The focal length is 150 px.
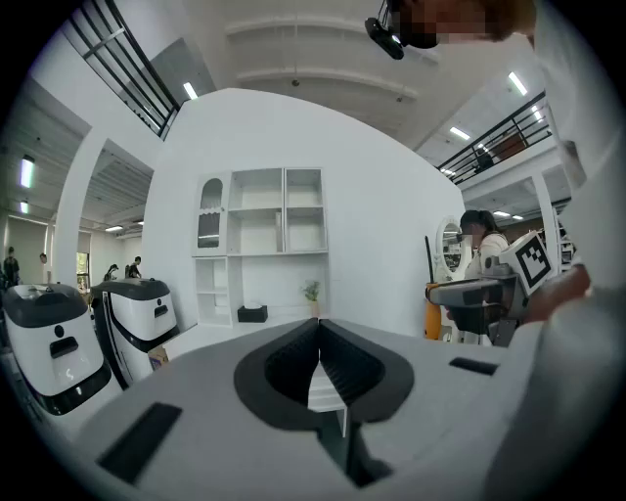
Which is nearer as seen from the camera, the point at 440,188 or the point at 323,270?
the point at 323,270

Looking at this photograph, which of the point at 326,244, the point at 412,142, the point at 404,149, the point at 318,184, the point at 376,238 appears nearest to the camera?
the point at 326,244

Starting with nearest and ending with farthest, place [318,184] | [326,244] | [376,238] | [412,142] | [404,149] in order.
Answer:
1. [326,244]
2. [318,184]
3. [376,238]
4. [404,149]
5. [412,142]

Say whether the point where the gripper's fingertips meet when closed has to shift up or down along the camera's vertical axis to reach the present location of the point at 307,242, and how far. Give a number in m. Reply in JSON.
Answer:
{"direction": "up", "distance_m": 0.099}

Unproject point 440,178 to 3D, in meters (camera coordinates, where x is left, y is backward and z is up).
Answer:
(-1.602, -1.443, 0.883)

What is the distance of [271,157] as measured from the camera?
123.4cm

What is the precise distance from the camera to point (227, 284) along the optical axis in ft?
2.941

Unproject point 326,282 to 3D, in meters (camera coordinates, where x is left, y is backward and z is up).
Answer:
(-0.086, -1.112, -0.267)

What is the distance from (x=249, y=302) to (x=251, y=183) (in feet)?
3.262

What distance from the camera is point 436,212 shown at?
54.54 inches

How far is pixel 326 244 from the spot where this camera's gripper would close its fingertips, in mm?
874

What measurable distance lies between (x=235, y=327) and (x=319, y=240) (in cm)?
92.1

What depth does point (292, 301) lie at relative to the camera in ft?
3.810

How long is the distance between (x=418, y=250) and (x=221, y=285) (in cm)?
186.9

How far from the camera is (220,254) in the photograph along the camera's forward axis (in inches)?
35.39

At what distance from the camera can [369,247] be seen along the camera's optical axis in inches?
49.62

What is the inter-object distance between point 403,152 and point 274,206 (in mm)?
1631

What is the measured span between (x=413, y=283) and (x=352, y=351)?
61.70 inches

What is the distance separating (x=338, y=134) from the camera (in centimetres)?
133.3

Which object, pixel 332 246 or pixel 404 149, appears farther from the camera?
pixel 404 149

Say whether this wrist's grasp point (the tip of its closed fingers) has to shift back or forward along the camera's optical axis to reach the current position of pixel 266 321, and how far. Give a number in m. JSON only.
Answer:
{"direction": "forward", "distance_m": 0.908}

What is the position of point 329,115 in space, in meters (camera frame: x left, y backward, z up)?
(-0.161, -1.350, 1.505)

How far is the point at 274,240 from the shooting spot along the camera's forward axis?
1184mm

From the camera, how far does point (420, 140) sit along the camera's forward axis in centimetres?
339.4

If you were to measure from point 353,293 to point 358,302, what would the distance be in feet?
0.330

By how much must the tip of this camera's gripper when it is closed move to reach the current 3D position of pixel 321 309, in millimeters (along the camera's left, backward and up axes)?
(-44, -1044, -456)

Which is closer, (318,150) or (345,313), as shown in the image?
(345,313)
